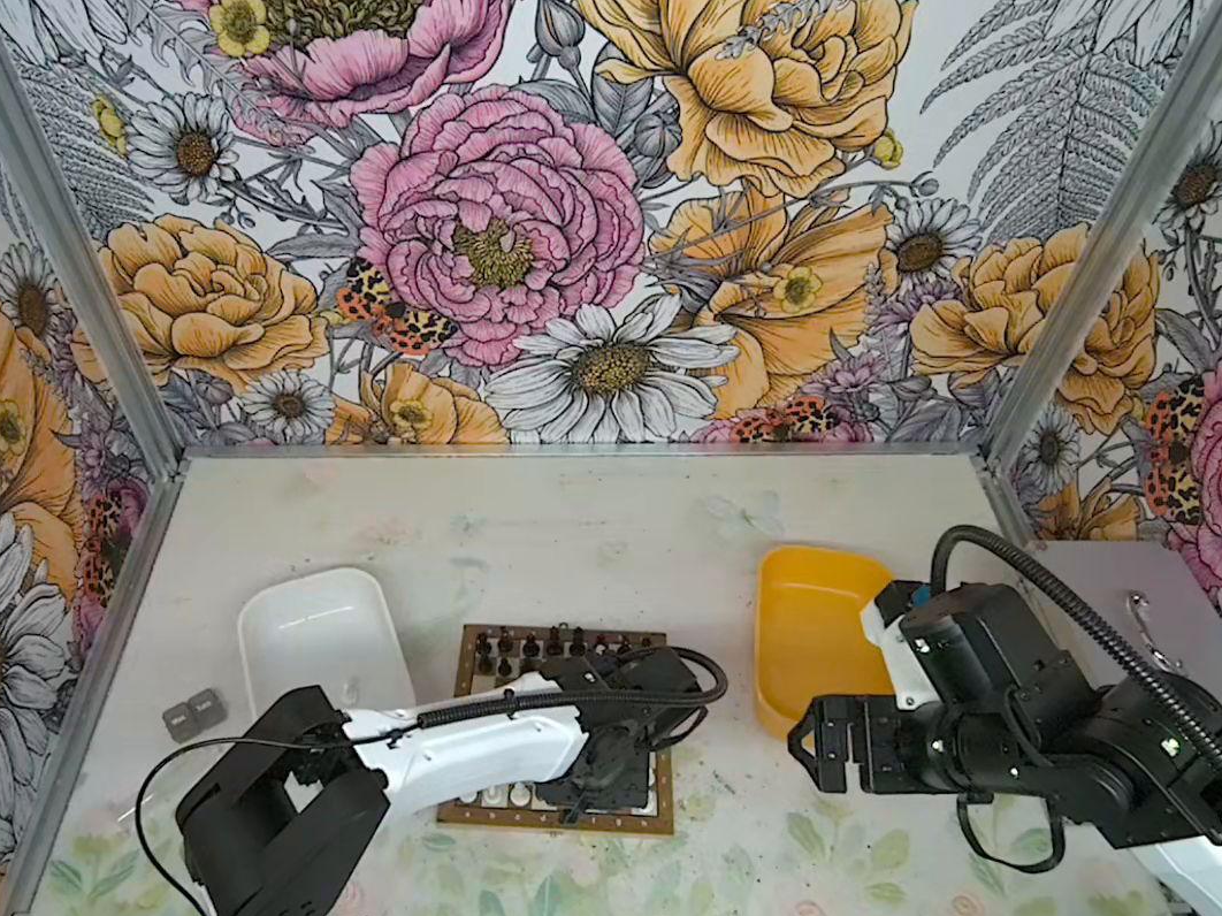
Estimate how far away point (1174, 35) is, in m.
0.88
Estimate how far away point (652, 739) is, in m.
0.71
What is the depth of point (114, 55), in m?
0.88
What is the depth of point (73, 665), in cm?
105.1
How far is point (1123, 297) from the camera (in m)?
1.03
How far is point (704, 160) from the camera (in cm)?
97.3
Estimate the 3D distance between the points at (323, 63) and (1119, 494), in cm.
101.8
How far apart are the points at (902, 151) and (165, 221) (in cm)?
84.4
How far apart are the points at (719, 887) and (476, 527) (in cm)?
53.7
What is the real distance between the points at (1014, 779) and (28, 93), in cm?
108.1
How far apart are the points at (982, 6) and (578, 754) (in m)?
0.82
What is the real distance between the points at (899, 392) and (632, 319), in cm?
40.5
